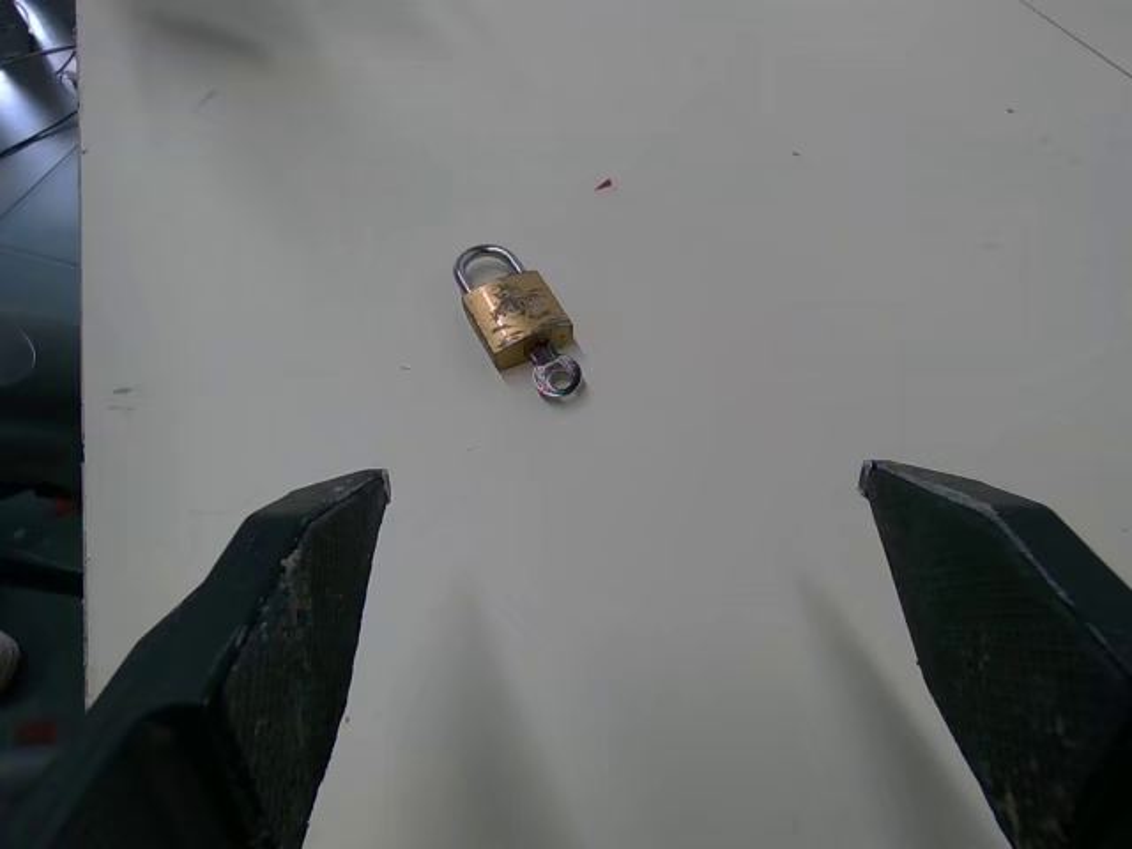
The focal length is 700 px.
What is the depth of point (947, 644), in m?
0.081
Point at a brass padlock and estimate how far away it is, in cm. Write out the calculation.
Location: (520, 322)
Opposite edges: (482, 345), (555, 298)
Span in the image = sqrt((555 - 482)^2 + (345 - 298)^2) = 87 px
True span ≈ 2.4 cm
Distance from the camera = focal length * true span / span in the image = 700 * 2.4 / 87 = 19.3 cm
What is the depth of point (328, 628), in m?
0.079
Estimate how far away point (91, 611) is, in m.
0.153
